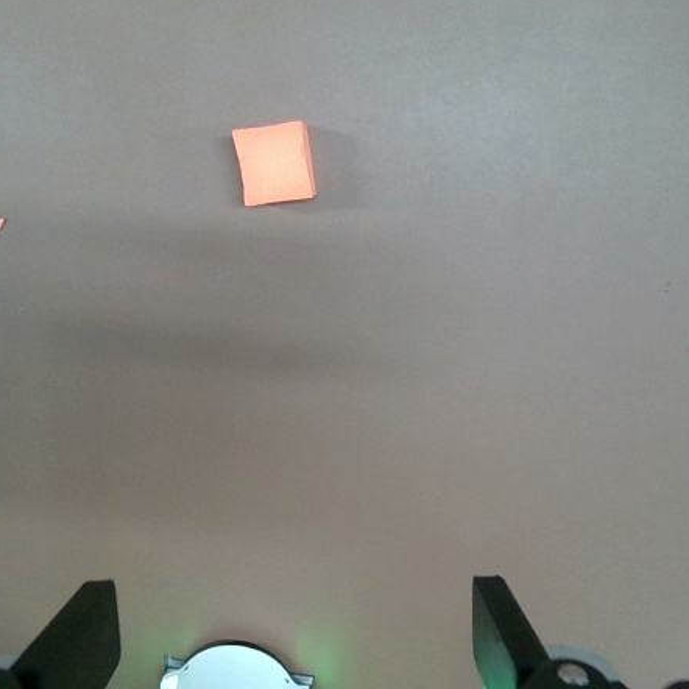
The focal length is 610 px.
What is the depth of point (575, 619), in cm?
70.1
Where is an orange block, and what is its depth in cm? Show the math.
Location: (275, 153)
Edges: (268, 124), (280, 201)
Span in pixels = √((280 - 268)² + (201 - 124)²) = 78 px
Actual span ≈ 6.5 cm
Distance from the camera = focal length · actual span / span in pixels = 610 · 6.5 / 78 = 50.8 cm
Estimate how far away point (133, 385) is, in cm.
63.4
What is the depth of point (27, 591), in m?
0.727
